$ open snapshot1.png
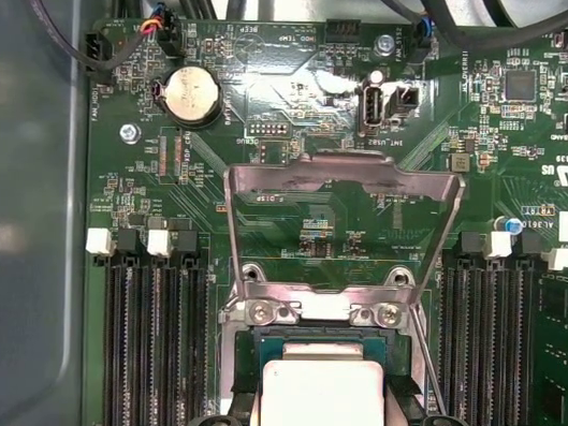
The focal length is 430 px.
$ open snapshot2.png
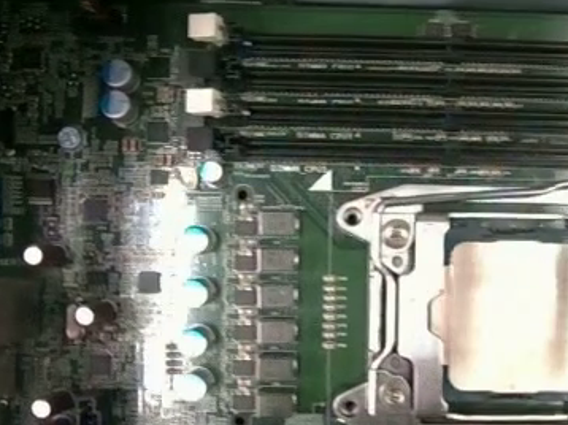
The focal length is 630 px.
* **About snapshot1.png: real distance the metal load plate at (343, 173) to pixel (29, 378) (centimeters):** 12.6
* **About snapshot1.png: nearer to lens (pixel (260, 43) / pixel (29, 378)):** pixel (29, 378)
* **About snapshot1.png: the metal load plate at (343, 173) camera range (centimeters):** 16.0
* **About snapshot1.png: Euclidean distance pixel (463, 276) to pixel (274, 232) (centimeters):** 7.2
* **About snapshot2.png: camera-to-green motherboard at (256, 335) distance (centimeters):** 18.6
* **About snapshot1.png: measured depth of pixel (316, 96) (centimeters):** 16.2
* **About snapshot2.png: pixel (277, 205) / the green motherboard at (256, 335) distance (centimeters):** 3.9
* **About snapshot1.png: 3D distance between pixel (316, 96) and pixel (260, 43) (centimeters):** 2.9
